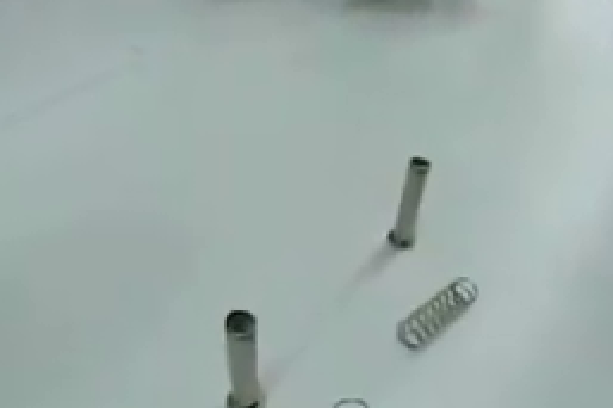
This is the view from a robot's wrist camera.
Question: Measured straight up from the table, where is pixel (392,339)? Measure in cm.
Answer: 0.0 centimetres

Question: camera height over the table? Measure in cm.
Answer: 19.9 centimetres

